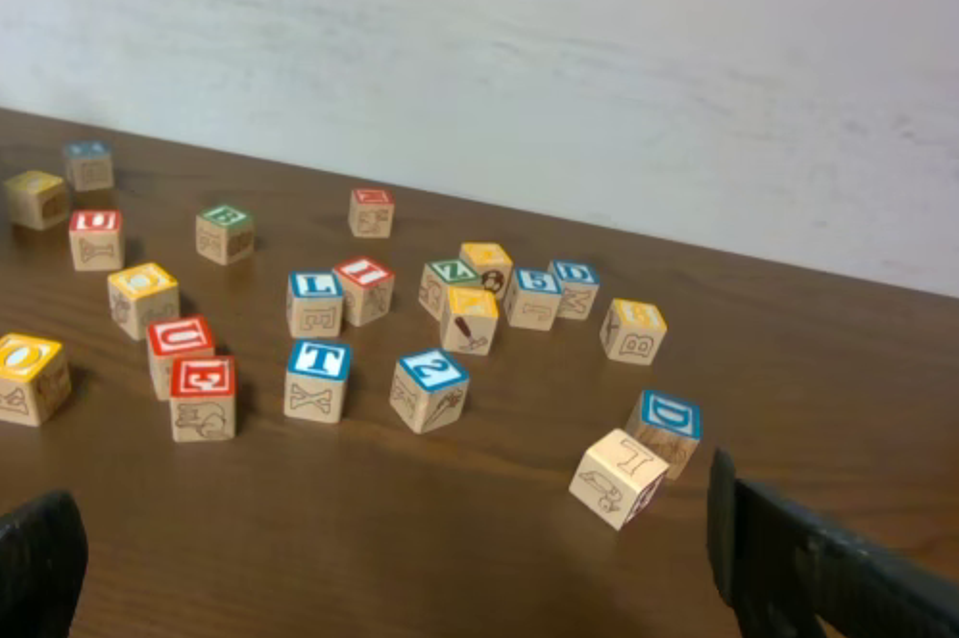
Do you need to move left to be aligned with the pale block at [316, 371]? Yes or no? Yes
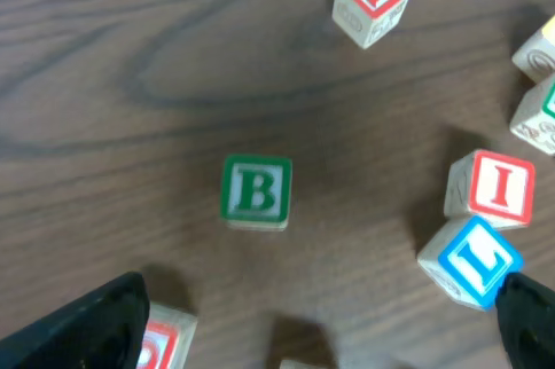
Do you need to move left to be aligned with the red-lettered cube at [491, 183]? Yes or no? No
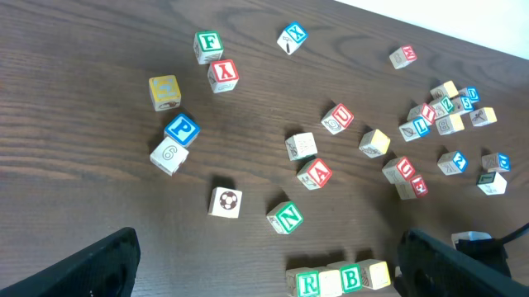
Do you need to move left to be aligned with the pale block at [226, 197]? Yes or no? Yes
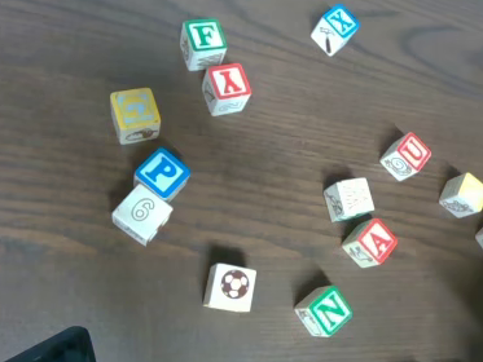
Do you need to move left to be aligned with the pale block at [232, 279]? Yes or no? Yes
